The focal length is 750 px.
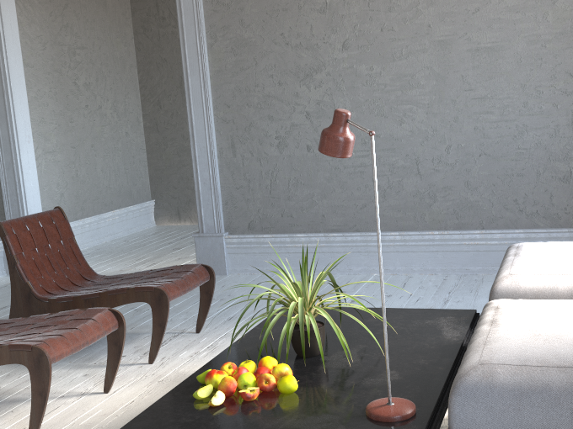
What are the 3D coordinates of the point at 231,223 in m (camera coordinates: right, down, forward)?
(-0.40, 0.06, 5.36)

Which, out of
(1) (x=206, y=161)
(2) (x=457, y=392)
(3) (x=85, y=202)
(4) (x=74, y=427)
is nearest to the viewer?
(2) (x=457, y=392)

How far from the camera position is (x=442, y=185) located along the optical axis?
189 inches

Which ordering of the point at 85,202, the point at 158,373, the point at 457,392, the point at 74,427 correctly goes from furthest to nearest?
the point at 85,202 > the point at 158,373 > the point at 74,427 > the point at 457,392

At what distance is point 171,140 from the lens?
8.08 metres

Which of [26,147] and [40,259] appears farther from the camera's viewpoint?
[26,147]

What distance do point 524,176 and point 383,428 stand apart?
9.93 feet

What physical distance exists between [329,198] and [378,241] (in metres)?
3.09

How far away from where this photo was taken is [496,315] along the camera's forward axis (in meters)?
2.29

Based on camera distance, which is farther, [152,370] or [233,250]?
[233,250]

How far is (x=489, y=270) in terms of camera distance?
15.6 ft

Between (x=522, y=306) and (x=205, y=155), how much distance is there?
335cm

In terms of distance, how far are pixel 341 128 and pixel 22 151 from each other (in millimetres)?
4551

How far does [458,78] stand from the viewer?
4653 millimetres

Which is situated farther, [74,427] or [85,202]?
[85,202]

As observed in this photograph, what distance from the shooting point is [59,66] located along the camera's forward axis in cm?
686

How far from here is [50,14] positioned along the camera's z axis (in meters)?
6.76

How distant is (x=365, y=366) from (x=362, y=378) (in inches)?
4.4

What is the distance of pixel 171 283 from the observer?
3.59 meters

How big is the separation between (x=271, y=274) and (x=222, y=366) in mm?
2885

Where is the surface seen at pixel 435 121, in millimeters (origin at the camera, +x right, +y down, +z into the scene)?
(941, -589, 4743)

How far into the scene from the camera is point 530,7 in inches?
175

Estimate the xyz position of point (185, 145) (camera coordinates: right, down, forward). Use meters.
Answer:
(-1.09, -0.75, 8.03)
